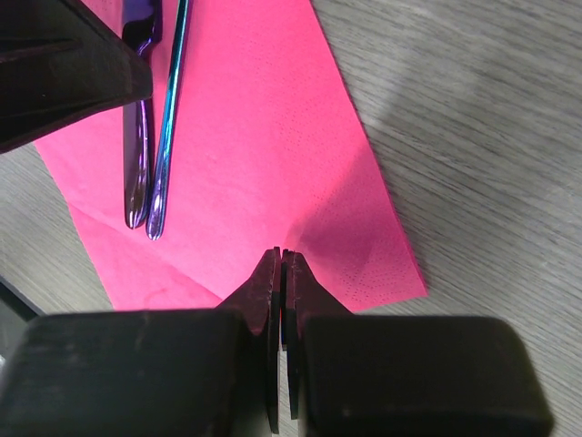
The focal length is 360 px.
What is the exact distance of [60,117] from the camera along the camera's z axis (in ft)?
0.378

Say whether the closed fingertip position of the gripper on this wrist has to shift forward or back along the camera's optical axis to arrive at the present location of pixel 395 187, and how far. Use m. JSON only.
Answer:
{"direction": "back", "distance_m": 0.018}

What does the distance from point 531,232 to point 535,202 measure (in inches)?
0.41

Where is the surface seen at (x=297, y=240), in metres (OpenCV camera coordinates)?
(0.002, 0.010, 0.158)

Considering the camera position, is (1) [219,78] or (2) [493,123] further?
(1) [219,78]

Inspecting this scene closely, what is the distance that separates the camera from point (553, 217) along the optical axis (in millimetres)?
111

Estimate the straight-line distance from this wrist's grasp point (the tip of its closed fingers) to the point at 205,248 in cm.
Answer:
5.8

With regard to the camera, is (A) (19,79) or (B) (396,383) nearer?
(B) (396,383)

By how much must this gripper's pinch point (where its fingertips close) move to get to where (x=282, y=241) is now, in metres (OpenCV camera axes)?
(-0.002, -0.007, 0.013)

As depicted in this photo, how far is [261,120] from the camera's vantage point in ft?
0.476

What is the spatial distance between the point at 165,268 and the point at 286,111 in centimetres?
12.3

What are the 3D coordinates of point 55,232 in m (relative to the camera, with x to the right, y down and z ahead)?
(-0.174, 0.011, 0.258)

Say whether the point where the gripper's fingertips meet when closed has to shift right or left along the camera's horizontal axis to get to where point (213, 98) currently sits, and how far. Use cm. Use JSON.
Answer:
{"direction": "left", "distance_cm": 3.1}

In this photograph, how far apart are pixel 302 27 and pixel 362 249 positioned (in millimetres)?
86

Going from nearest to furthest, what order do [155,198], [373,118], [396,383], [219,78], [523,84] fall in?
1. [396,383]
2. [523,84]
3. [373,118]
4. [219,78]
5. [155,198]

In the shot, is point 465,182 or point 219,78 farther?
point 219,78

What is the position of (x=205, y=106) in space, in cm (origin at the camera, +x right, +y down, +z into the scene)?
(-3.8, -4.9, 15.5)

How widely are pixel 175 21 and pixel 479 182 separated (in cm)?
13.4

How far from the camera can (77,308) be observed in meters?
0.286

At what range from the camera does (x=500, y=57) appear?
10.2 cm

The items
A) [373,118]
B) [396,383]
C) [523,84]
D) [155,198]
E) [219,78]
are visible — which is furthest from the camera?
[155,198]

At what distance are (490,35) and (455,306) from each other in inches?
3.70

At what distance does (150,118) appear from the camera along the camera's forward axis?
17.1 centimetres

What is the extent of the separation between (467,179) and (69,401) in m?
0.121

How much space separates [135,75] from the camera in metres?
0.138

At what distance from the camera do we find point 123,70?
0.132 metres

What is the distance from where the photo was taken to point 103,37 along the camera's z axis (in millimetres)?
121
